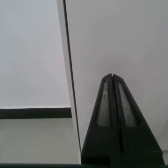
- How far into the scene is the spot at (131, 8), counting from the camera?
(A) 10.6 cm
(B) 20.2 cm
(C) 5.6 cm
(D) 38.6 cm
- B
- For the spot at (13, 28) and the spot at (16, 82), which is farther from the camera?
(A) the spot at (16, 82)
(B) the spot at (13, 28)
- A
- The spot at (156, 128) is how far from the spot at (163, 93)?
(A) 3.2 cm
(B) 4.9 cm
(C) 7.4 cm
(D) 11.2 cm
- D
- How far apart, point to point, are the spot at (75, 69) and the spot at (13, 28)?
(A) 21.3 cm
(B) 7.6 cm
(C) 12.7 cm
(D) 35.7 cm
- D
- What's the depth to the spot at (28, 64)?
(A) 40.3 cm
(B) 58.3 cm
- B
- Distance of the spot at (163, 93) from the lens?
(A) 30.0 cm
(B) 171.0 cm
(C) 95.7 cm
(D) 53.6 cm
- A
